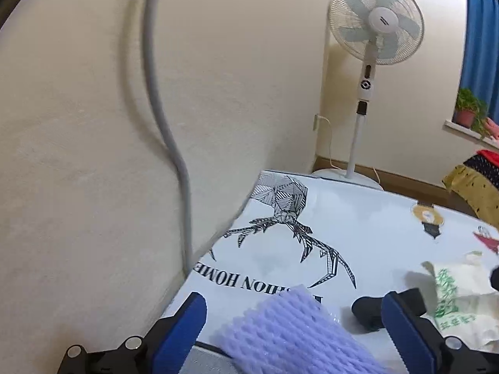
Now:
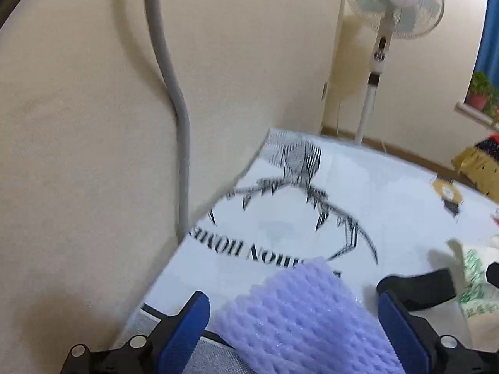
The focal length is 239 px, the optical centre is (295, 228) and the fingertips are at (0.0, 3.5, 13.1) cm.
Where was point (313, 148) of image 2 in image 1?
[300, 187]
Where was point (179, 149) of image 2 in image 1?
[182, 200]
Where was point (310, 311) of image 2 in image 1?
[292, 328]
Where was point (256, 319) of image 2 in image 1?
[248, 334]
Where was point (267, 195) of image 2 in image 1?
[259, 233]
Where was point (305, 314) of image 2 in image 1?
[288, 330]
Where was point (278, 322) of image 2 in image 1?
[266, 336]
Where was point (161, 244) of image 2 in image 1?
[169, 279]
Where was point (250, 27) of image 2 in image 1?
[235, 85]
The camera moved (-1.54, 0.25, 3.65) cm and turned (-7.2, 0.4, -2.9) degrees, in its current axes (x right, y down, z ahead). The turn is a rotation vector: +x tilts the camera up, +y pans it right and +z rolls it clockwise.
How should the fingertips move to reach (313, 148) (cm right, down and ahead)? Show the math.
Same point in image 1: (300, 187)
Lens distortion: small
Corrected for the turn = (300, 187) rotated by (7.2, -0.4, 2.9) degrees = (301, 156)
Disparity in x = 301 − 313 = -12 px
Pixels from centre = 301 − 295 = 6 px
Depth = (focal length × move right − pixels from centre × move ahead) ÷ disparity = (239 × (-1.54) − 6 × 3.65) ÷ (-12) = (-368.06 − 21.9) ÷ (-12) = -389.96 ÷ (-12) = 32.5 cm
Right of the camera ≈ 2.6 cm
Down from the camera ≈ -11.4 cm
Offset = (right, down, depth) − fingertips = (2.6, -11.4, 32.5) − (0.0, 3.5, 13.1) = (2.6, -14.9, 19.4) cm
Between the fingers? no
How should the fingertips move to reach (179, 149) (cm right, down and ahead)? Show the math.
Same point in image 1: (182, 200)
Lens distortion: too large to triangulate
Depth ≈ 13.9 cm
Right of the camera ≈ -7.7 cm
Down from the camera ≈ -5.3 cm
Offset = (right, down, depth) − fingertips = (-7.7, -5.3, 13.9) − (0.0, 3.5, 13.1) = (-7.7, -8.8, 0.8) cm
Between the fingers? no
